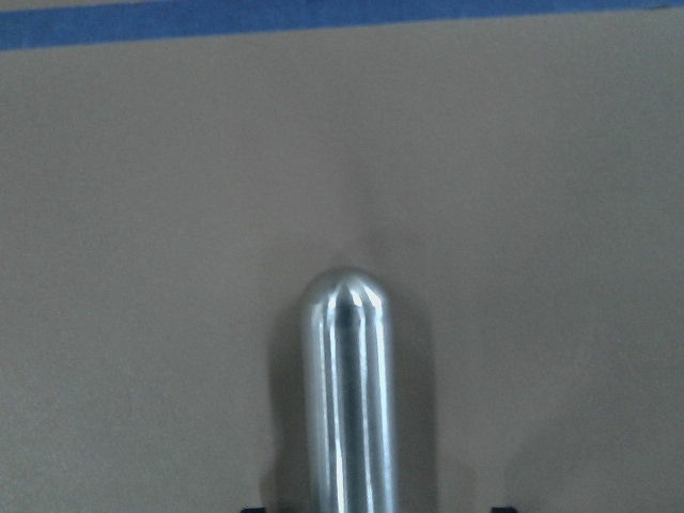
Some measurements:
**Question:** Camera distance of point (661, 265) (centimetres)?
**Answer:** 14.7

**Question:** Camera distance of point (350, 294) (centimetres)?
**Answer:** 13.6

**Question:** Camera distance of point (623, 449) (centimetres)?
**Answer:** 15.4

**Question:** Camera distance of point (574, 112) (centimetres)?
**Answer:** 14.0

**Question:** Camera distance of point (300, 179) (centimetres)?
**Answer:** 13.8

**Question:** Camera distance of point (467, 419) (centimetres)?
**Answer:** 15.0

